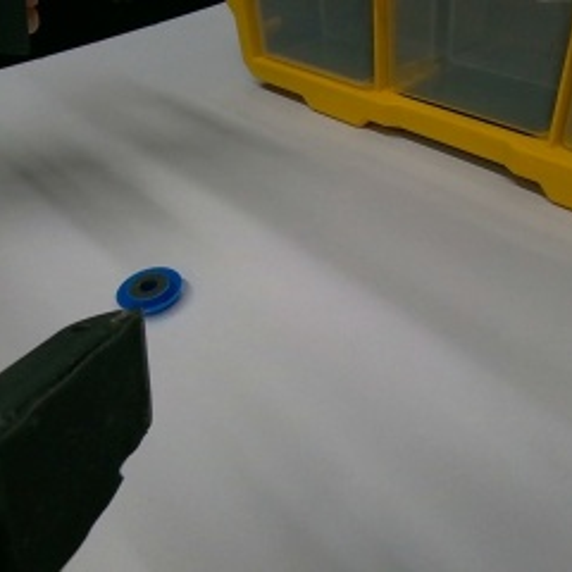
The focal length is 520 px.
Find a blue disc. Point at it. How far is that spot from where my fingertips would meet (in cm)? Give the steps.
Where the fingertips would meet: at (387, 325), depth ≈ 11.2 cm
Blue disc: at (151, 289), depth ≈ 23.6 cm
Ahead = object depth - fingertip depth = 23.6 - 11.2 = 12.4 cm
Right of the fingertips ≈ -9.8 cm
Down from the fingertips ≈ -0.7 cm
Total distance = sqrt(ahead^2 + right^2 + down^2) = sqrt(12.4^2 + (-9.8)^2 + (-0.7)^2) = 15.8 cm
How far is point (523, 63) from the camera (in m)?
0.26
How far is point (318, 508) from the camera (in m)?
0.16
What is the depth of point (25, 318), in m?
0.23
